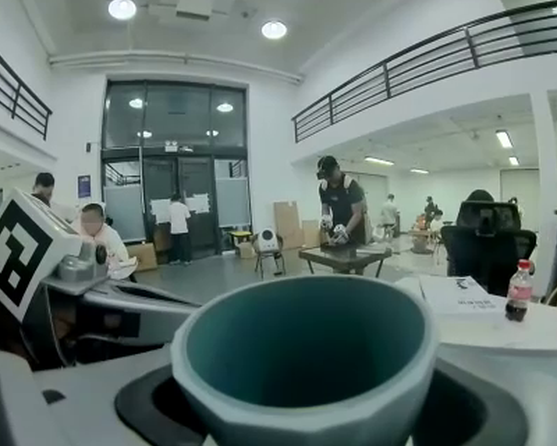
1. Estimate how far from the lens the spot at 272,114 is. I need it in meters.
5.60 m.
2. The cup at 302,367 — depth? I need it in meters.
0.09 m.
3. Is the camera more than 4 m away from the spot at 290,179? (Y/N)
Y.
4. How far is the spot at 270,170 from me, looking through this camera? I need it in meters.
5.67 m.
5. What's the distance from my viewpoint to the spot at 206,151? I need it in meters.
5.20 m.
6. Estimate the camera's range to the spot at 227,211. I need it in meters.
5.48 m.
